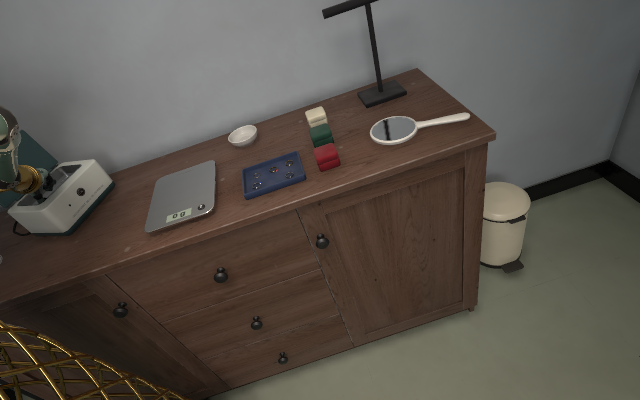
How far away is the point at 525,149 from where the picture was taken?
55.89 inches

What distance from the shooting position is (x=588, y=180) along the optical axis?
1602mm

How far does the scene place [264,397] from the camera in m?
1.286

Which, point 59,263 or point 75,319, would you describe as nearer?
point 59,263

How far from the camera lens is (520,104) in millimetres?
1279

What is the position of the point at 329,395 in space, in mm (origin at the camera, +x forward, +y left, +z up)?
(1235, -33, -676)

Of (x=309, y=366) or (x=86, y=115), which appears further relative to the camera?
(x=309, y=366)

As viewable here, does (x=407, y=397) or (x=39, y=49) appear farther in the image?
(x=407, y=397)

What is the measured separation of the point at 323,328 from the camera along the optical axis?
1144 mm

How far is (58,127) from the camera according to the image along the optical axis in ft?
3.278

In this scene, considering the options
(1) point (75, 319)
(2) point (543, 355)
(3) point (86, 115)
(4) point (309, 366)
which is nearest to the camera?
(1) point (75, 319)

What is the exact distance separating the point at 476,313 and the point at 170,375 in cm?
107.6

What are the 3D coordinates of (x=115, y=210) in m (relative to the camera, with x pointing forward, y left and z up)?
(0.940, 0.538, -0.028)

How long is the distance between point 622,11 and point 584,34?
0.124m

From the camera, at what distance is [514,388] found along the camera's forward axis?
3.646 ft

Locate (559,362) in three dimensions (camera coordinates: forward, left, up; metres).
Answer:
(1.131, -0.758, -0.514)

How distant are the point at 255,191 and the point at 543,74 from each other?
1078mm

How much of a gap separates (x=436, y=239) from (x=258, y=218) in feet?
1.671

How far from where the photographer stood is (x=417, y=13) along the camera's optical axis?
100.9cm

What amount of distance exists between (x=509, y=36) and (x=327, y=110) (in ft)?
2.039

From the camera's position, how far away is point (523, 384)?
1.113 m

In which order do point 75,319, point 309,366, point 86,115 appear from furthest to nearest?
1. point 309,366
2. point 86,115
3. point 75,319

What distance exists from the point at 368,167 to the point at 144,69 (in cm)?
65.7
